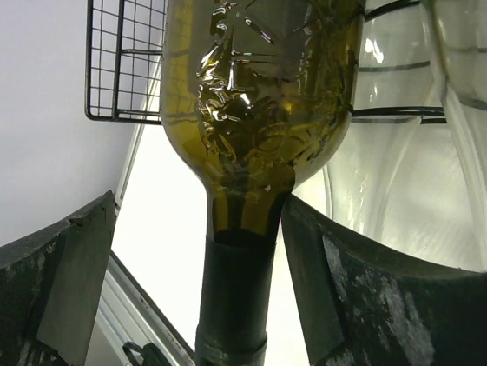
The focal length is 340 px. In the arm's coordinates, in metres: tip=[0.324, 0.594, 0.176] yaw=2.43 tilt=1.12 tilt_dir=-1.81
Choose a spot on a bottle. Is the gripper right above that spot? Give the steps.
Bottle: pixel (262, 39)
Spot straight below the gripper: (339, 192)
Offset right in the picture ≈ 0.048 m, after correcting for the viewing angle (in raw pixels, the point is left of the landing spot)
Offset up in the picture ≈ 0.055 m
Picture right, in the arm's axes = (cos(yaw), sin(yaw)) = (cos(2.43), sin(2.43)) = (-0.757, 0.653)
Picture up, in the arm's axes = (-sin(yaw), cos(yaw)) = (-0.653, -0.757)
Move = offset right × picture right + offset up × picture up = 0.048 × (-0.757, 0.653) + 0.055 × (-0.653, -0.757) = (-0.072, -0.010) m
Target = tip + move = (0.324, 0.594) + (-0.072, -0.010) = (0.252, 0.584) m
Distance to move = √((-0.072)² + (-0.010)²) = 0.073 m
Lined up (within 0.02 m)? 0.073 ≥ 0.02, so no
